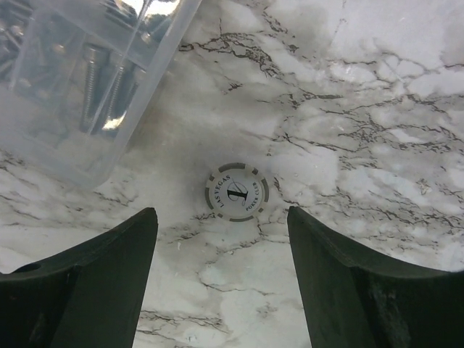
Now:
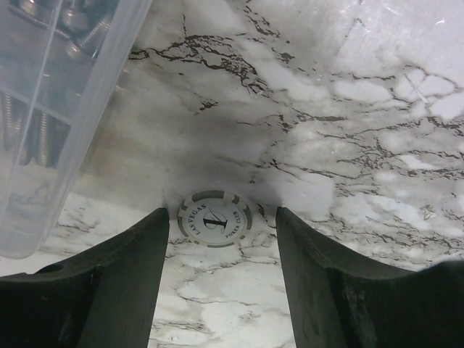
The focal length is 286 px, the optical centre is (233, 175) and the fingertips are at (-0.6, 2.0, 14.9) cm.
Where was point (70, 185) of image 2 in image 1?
[118, 158]
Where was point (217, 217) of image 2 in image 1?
[239, 188]
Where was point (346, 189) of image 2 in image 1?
[349, 162]
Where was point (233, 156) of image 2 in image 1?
[253, 131]
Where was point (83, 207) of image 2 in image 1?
[127, 180]
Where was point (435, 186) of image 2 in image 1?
[425, 159]
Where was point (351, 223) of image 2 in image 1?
[357, 198]
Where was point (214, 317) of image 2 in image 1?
[233, 311]
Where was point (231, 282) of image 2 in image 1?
[250, 265]
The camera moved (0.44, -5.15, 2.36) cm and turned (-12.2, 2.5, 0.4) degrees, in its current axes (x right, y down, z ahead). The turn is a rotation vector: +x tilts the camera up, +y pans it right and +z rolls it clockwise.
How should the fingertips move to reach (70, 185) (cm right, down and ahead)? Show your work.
Same point in image 1: (118, 158)
Lens distortion: small
Without the rotation = (118, 158) rotated by (12.2, -2.5, -0.4) degrees = (98, 95)
Disparity in y = 95 − 185 = -90 px
Pixels from centre = 95 − 175 = -80 px
Depth = (focal length × move down − pixels from centre × move ahead) ÷ disparity = (286 × (-5.15) − (-80) × 2.36) ÷ (-90) = (-1472.9 − (-188.8)) ÷ (-90) = -1284.1 ÷ (-90) = 14.3 cm
Right of the camera = (x − centre x) × depth ÷ focal length = (70 − 233) × 14.3 ÷ 286 = -8.2 cm
Down from the camera = (y − centre y) × depth ÷ focal length = (185 − 175) × 14.3 ÷ 286 = 0.5 cm
Offset = (right, down, depth) − fingertips = (-8.2, 0.5, 14.3) − (-0.6, 2.0, 14.9) = (-7.6, -1.5, -0.6) cm
If I closed now, would that point be between the fingertips? no
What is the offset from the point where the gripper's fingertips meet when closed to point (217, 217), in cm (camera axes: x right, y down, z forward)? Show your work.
Same point in image 1: (239, 188)
Lens distortion: small
Without the rotation = (239, 188) rotated by (12.2, -2.5, -0.4) degrees = (226, 127)
Disparity in y = 127 − 217 = -90 px
Pixels from centre = 127 − 175 = -48 px
Depth = (focal length × move down − pixels from centre × move ahead) ÷ disparity = (286 × (-5.15) − (-48) × 2.36) ÷ (-90) = (-1472.9 − (-113.28)) ÷ (-90) = -1359.62 ÷ (-90) = 15.1 cm
Right of the camera = (x − centre x) × depth ÷ focal length = (217 − 233) × 15.1 ÷ 286 = -0.8 cm
Down from the camera = (y − centre y) × depth ÷ focal length = (217 − 175) × 15.1 ÷ 286 = 2.2 cm
Offset = (right, down, depth) − fingertips = (-0.8, 2.2, 15.1) − (-0.6, 2.0, 14.9) = (-0.2, 0.2, 0.2) cm
If I closed now, would that point be between the fingertips? yes
